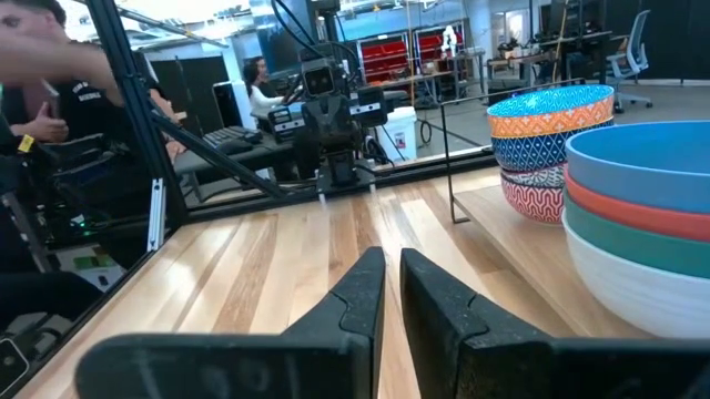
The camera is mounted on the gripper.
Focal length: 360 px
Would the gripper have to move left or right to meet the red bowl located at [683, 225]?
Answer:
right
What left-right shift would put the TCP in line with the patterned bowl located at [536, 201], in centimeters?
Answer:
right 17.4 cm
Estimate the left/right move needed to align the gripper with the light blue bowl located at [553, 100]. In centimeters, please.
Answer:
right 20.0 cm
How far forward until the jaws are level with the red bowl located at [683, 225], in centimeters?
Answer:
~6.7 cm
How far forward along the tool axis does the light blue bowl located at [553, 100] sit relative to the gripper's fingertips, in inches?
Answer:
~12.3 in
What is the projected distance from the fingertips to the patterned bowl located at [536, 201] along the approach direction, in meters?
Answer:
~0.260 m
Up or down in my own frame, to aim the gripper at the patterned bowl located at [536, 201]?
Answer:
down
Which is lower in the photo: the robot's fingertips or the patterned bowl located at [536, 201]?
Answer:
the robot's fingertips
